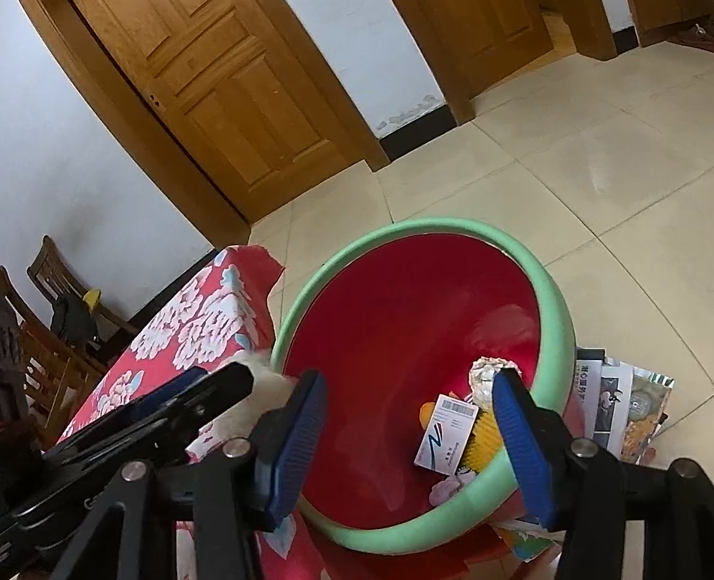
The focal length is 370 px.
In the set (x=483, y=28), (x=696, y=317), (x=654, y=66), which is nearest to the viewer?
(x=696, y=317)

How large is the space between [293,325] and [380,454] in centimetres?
17.7

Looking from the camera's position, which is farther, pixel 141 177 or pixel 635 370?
pixel 141 177

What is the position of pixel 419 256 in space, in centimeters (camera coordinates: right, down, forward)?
(5.4, -2.9, 31.5)

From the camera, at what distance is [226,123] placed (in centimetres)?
169.2

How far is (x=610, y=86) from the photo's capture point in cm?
113.9

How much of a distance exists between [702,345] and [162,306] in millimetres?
2460

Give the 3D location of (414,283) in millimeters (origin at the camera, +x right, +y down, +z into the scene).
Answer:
(53, -6, 341)

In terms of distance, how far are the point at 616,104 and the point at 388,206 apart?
102.8cm

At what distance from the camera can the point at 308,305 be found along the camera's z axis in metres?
0.338

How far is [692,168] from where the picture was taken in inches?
27.71

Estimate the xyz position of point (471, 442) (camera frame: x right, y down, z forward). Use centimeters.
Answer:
(12.7, 17.5, 38.6)

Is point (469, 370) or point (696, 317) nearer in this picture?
point (469, 370)

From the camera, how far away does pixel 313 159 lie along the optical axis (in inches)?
72.39

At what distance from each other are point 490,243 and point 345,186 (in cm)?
157.6

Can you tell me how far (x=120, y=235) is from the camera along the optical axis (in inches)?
68.81

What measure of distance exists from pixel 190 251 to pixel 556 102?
1937 millimetres

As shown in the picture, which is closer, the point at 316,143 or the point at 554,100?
the point at 554,100

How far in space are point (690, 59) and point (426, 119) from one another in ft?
4.587

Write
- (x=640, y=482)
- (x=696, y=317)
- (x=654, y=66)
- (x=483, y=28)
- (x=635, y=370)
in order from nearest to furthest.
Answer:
(x=640, y=482)
(x=635, y=370)
(x=696, y=317)
(x=654, y=66)
(x=483, y=28)

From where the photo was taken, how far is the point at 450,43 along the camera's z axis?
150.8 cm

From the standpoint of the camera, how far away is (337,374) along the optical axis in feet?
1.206

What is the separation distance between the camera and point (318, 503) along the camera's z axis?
0.775ft
